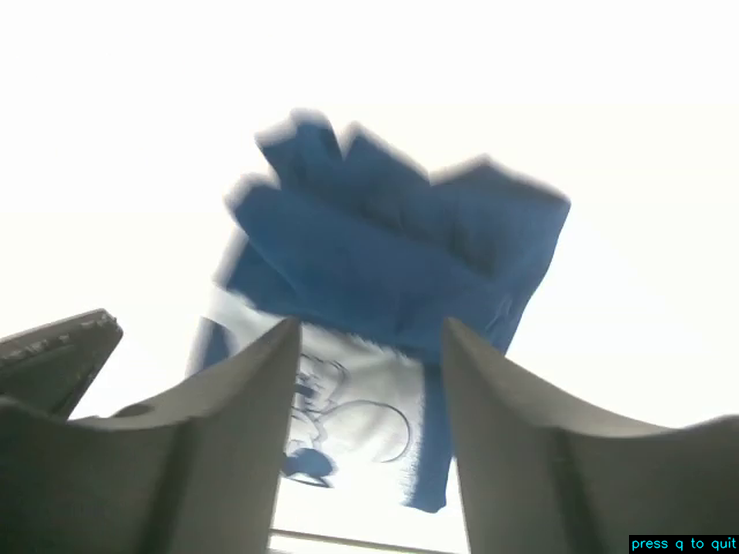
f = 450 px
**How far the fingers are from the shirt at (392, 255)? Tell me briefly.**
Estimated at 105 millimeters.

